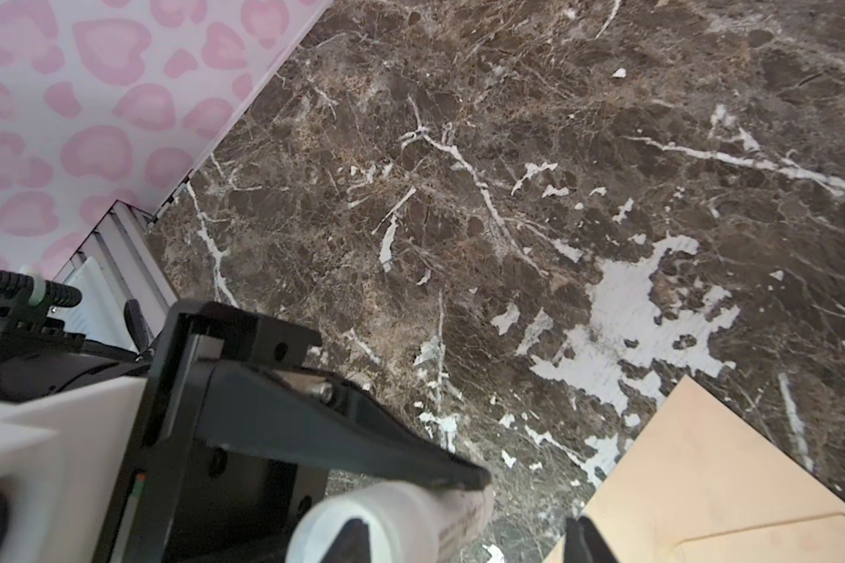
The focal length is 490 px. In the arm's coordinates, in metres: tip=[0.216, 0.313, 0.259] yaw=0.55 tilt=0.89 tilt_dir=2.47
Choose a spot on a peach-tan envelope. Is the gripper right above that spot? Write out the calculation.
Peach-tan envelope: pixel (716, 510)
Going straight down, the gripper lands at: (618, 438)
Error right in the image ≈ 0.051 m
Error up in the image ≈ -0.035 m
Image right, in the arm's axes = (cos(yaw), sin(yaw)) = (cos(0.55), sin(0.55)) = (0.853, 0.523)
Image up, in the arm's axes = (-sin(yaw), cos(yaw)) = (-0.523, 0.853)
Move = error right * image right + error up * image up = 0.051 * (0.853, 0.523) + (-0.035) * (-0.523, 0.853) = (0.062, -0.003) m
Target = tip + move = (0.216, 0.313) + (0.062, -0.003) = (0.278, 0.310) m
Length of the move = sqrt(0.062^2 + (-0.003)^2) = 0.062 m
Lined up (within 0.02 m)? 0.062 >= 0.02, so no
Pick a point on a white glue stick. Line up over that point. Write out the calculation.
White glue stick: pixel (397, 528)
Going straight down, the gripper lands at: (618, 438)
Error right in the image ≈ -0.019 m
Error up in the image ≈ -0.007 m
Image right, in the arm's axes = (cos(yaw), sin(yaw)) = (cos(0.55), sin(0.55)) = (0.853, 0.523)
Image up, in the arm's axes = (-sin(yaw), cos(yaw)) = (-0.523, 0.853)
Move = error right * image right + error up * image up = -0.019 * (0.853, 0.523) + (-0.007) * (-0.523, 0.853) = (-0.013, -0.016) m
Target = tip + move = (0.216, 0.313) + (-0.013, -0.016) = (0.203, 0.297) m
Length of the move = sqrt((-0.013)^2 + (-0.016)^2) = 0.021 m
Lined up to begin with (within 0.02 m)? 0.021 >= 0.02, so no
